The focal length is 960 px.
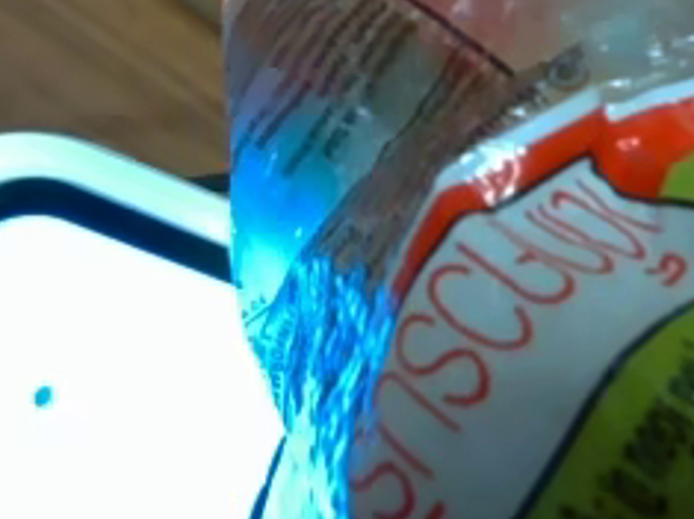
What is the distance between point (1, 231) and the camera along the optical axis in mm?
167

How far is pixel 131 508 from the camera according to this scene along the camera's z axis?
0.180 m

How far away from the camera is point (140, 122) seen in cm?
27.7

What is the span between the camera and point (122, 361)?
0.581 feet

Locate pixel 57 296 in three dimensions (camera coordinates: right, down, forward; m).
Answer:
(-0.047, 0.006, 0.171)

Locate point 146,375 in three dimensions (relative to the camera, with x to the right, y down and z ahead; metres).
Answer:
(-0.034, 0.020, 0.179)

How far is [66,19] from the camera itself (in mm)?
271

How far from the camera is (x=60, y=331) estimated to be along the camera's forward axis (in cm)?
17.2

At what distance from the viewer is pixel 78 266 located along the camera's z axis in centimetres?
17.2

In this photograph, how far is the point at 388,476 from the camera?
67 millimetres

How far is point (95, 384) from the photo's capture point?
0.176m

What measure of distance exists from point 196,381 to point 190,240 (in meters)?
0.026

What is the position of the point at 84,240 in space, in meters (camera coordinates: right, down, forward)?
(-0.044, -0.004, 0.172)
